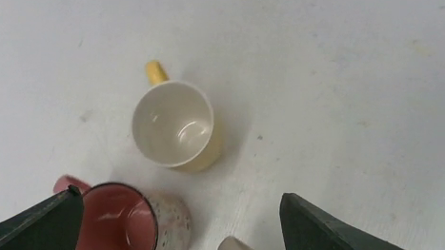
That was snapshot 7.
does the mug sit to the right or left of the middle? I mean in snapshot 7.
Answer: Left.
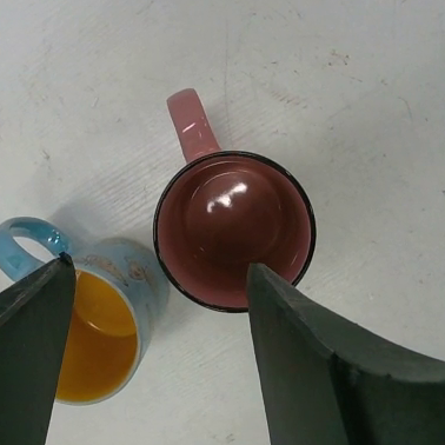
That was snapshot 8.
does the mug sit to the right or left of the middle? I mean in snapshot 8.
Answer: Left.
